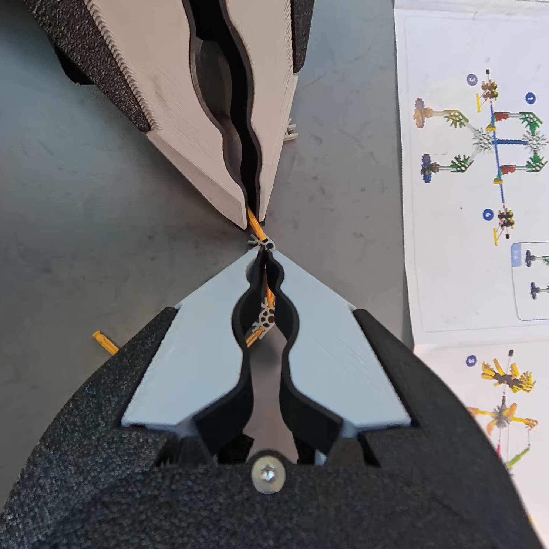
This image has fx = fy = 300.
(1) Answer this for the image: pixel <503, 32> closer to the camera than pixel <304, 366>?
Solution: No.
(2) Depth reading at pixel <109, 60>? [meters] Just the number.
Solution: 0.085
(3) From this vantage point, how far off is pixel <243, 182>? [meters] Just the number.
Solution: 0.142
(4) From where this photo was taken, how far away is pixel <368, 110>? [meters] Just the number.
Solution: 0.169
(5) Camera distance of pixel <292, 209>? [meters] Just the number.
Solution: 0.162
(6) Find the distance between pixel <417, 39> and the camera. [meters] Just the number.
Solution: 0.175
